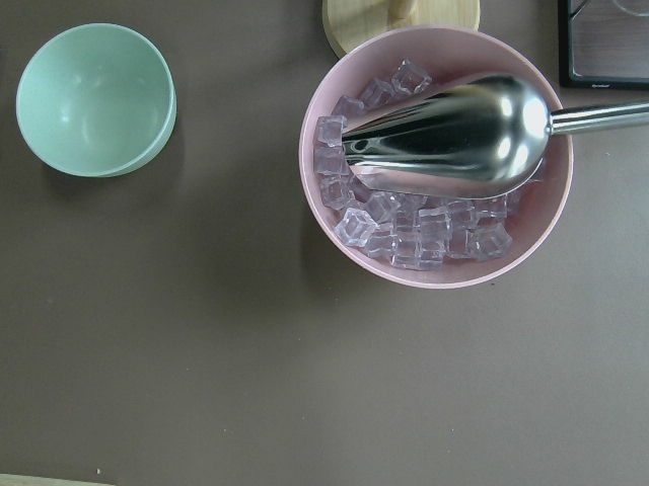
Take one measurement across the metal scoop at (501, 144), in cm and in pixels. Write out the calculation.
True size ≈ 8.2 cm
Opposite edges: (480, 79), (515, 188)
Size in the image = √((515 − 480)² + (188 − 79)²) = 114 px
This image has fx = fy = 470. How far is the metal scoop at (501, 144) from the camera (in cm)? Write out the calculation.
Distance = focal length × true size / size in the image = 470 × 8.2 / 114 = 33.8 cm
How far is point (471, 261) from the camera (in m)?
0.371
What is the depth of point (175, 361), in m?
0.422
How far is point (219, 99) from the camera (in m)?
0.449
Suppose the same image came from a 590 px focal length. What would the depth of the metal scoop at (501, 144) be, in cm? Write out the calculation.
Distance = focal length × true size / size in the image = 590 × 8.2 / 114 = 42.4 cm
